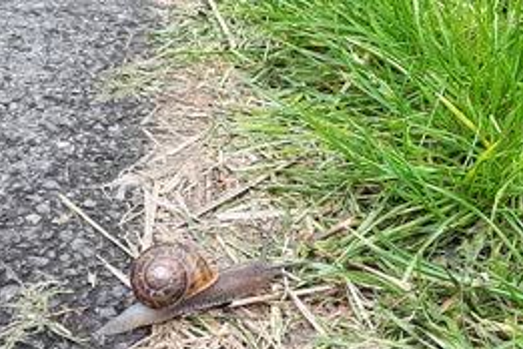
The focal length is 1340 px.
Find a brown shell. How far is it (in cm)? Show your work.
Pixel: (169, 275)
Edges: (131, 281), (211, 267)
Size in pixels = √((211 - 131)² + (281 - 267)²) = 81 px
Real size ≈ 3.0 cm
Depth = focal length · real size / size in pixels = 1340 · 3.0 / 81 = 49.6 cm
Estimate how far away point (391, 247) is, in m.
0.511
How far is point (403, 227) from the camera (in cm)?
51.8
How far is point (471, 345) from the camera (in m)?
0.473
